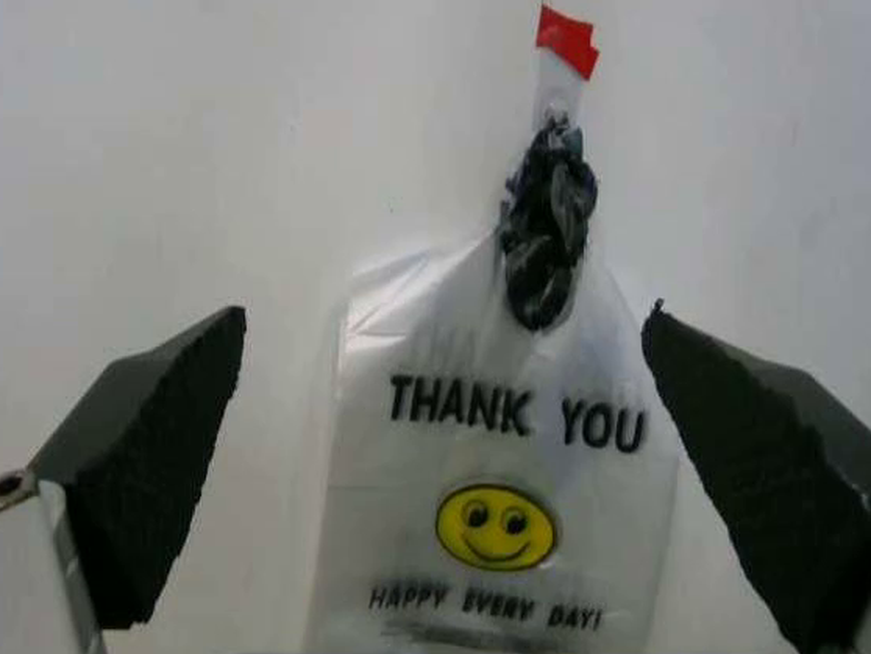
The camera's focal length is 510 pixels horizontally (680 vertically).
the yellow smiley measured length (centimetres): 10.7
